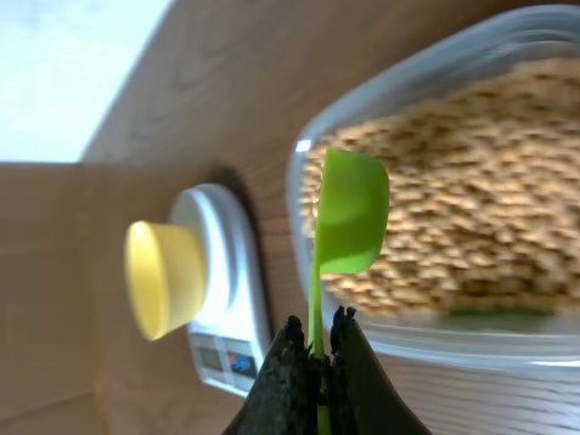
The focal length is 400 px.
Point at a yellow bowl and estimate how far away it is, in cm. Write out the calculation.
Position in the image: (163, 256)
Edge pixels: (158, 224), (174, 329)
Span in the image = √((174 - 158)² + (329 - 224)²) = 106 px
Actual span ≈ 10.0 cm
Distance = focal length × actual span / span in the image = 400 × 10.0 / 106 = 37.7 cm
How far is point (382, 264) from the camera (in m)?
0.19
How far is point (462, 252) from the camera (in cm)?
16.4
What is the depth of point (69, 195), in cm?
104.4
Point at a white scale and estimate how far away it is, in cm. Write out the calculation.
Position in the image: (229, 329)
Edge pixels: (204, 185), (239, 394)
Span in the image = √((239 - 204)² + (394 - 185)²) = 212 px
Actual span ≈ 21.4 cm
Distance = focal length × actual span / span in the image = 400 × 21.4 / 212 = 40.4 cm
